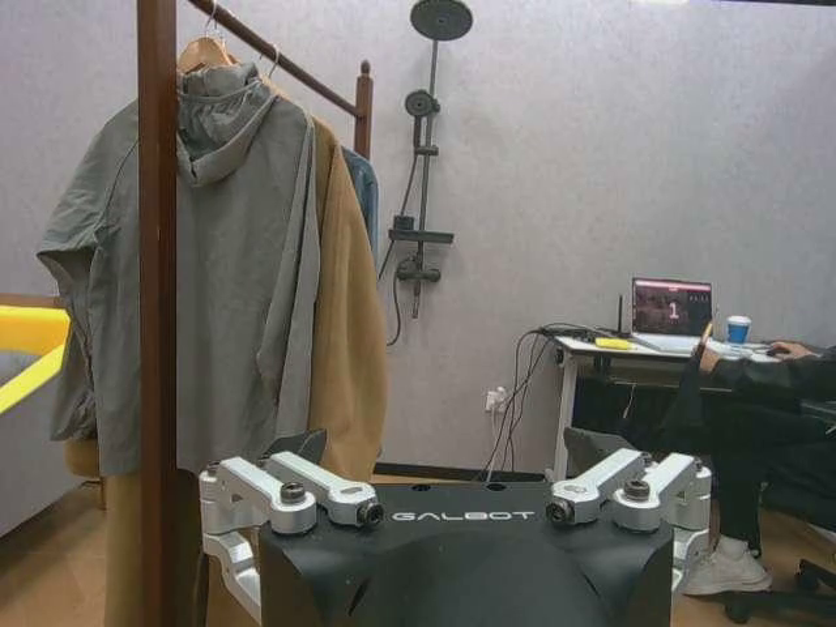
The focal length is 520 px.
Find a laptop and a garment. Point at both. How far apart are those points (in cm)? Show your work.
Laptop: pixel (672, 310), depth ~ 209.5 cm
Garment: pixel (248, 235), depth ~ 78.3 cm
Gap in the image plane ~ 129.5 cm
Depth gap = 209.5 - 78.3 = 131.2 cm
Distance = sqrt(gap in the image plane**2 + depth gap**2) = sqrt(129.5**2 + 131.2**2) = 184.3 cm
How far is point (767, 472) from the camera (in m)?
1.485
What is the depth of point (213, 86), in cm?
76.7
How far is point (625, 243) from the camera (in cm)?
226.8
